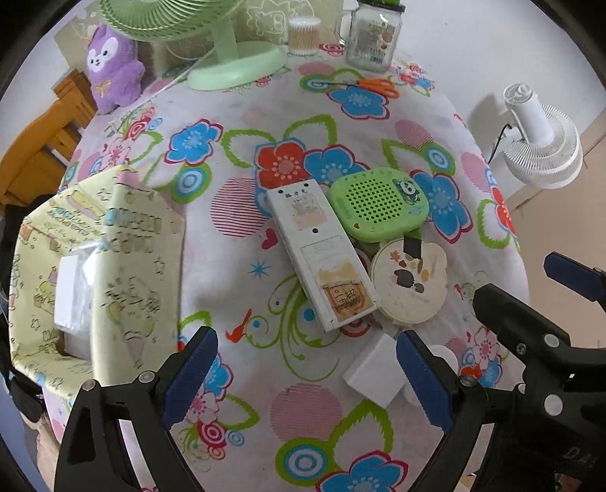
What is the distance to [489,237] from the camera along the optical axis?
20.0 centimetres

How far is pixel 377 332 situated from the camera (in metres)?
0.177

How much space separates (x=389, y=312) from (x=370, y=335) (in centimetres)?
2.4

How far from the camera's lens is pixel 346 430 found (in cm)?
15.5

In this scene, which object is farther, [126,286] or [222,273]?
[222,273]

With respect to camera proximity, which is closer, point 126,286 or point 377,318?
point 126,286

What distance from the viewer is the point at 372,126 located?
234 millimetres

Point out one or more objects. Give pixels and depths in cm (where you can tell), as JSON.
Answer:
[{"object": "round cream lid", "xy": [409, 284], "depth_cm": 17.9}, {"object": "yellow patterned fabric bin", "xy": [125, 246], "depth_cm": 11.0}, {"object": "panda", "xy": [409, 191], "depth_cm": 19.8}, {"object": "white block", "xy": [373, 372], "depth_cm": 14.7}, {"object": "long white box", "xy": [322, 253], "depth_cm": 16.5}, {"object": "wooden chair", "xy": [41, 148]}]

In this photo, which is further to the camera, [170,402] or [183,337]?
[183,337]

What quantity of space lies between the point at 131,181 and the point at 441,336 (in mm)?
269

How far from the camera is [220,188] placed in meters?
0.209

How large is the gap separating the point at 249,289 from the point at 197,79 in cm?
34.7

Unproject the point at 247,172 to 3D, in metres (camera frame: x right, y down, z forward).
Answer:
(-0.057, -0.092, 0.214)

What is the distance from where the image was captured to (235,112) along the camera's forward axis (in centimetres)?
24.0

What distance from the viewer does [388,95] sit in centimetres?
25.6

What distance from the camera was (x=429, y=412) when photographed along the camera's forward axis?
0.218ft

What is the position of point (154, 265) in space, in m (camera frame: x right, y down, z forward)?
(-0.109, 0.001, 0.143)

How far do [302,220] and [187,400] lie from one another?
0.141m
